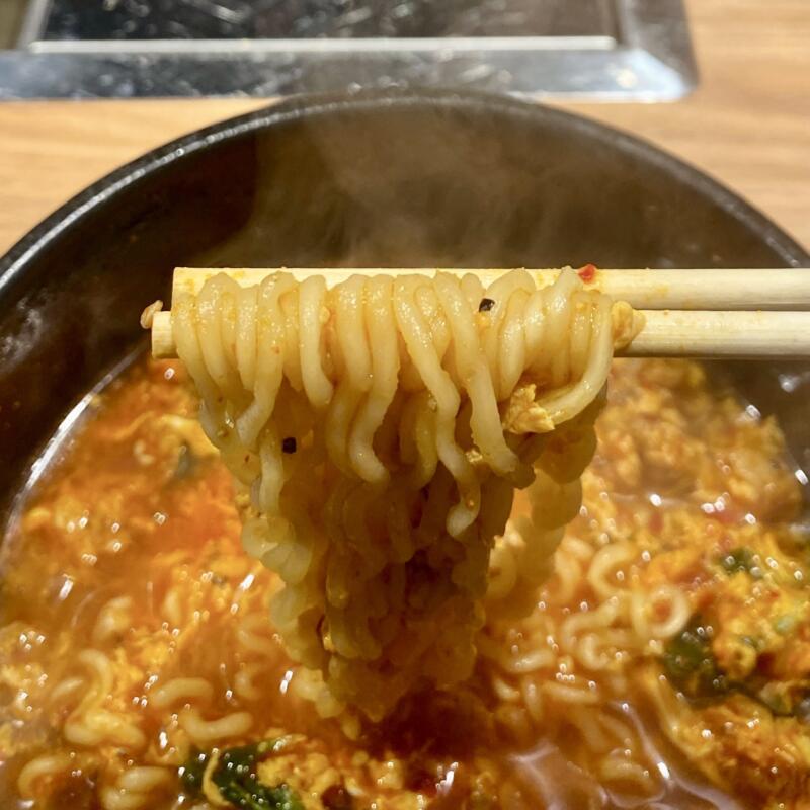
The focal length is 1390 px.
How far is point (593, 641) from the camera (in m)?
0.335
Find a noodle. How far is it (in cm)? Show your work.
Position in the image: (399, 457)
Edges: (371, 716), (419, 278)
Apparent size = √((419 - 371)² + (716 - 278)²) = 441 px
Actual size ≈ 8.0 cm
Depth = focal length × actual size / apparent size = 1390 × 8.0 / 441 = 25.2 cm
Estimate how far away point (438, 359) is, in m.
0.242
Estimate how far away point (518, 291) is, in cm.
25.0
